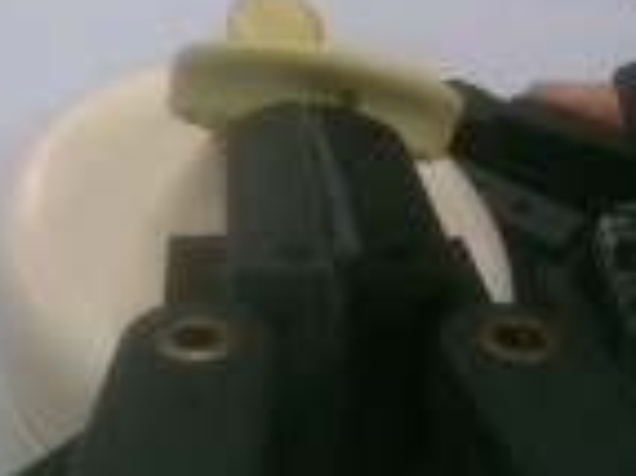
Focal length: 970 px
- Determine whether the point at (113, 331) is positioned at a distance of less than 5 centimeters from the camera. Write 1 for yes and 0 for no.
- 0
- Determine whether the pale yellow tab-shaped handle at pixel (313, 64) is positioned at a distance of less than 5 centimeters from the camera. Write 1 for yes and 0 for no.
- 0
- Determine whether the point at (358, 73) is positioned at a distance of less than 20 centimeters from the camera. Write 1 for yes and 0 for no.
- 1
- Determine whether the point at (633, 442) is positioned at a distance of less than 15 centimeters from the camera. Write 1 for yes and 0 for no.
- 1
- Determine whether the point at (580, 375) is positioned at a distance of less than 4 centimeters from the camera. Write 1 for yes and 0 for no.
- 0
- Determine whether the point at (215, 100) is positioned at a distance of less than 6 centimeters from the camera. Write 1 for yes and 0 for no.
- 0
